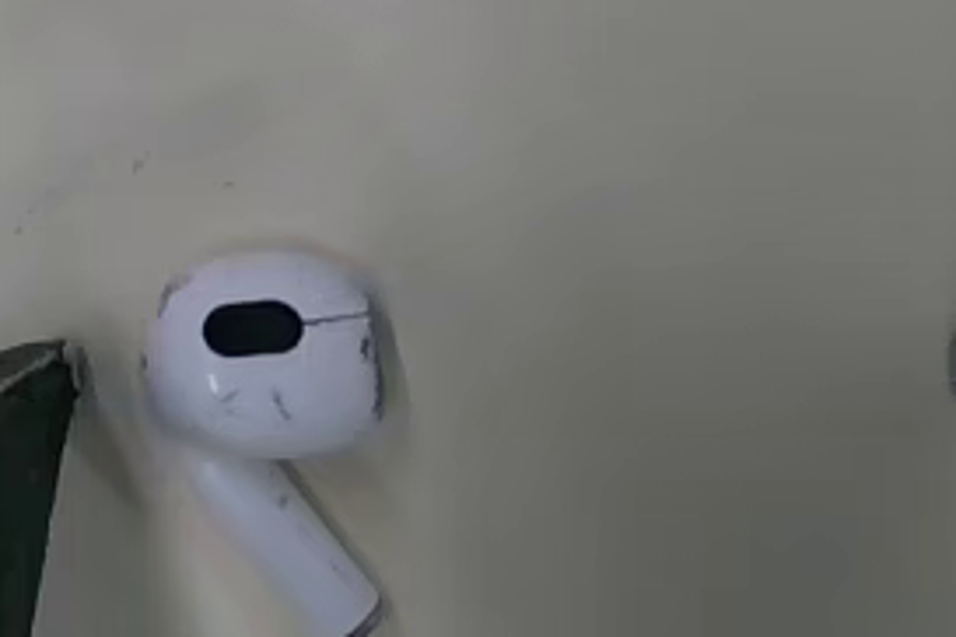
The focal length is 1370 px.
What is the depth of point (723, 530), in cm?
10.3
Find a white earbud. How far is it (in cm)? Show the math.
Location: (264, 337)
Edges: (262, 253), (262, 572)
Apparent span = 572 - 253 = 319 px
True span ~ 2.4 cm
Distance = focal length * true span / apparent span = 1370 * 2.4 / 319 = 10.3 cm
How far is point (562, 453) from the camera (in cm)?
10.2
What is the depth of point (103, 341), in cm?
10.2
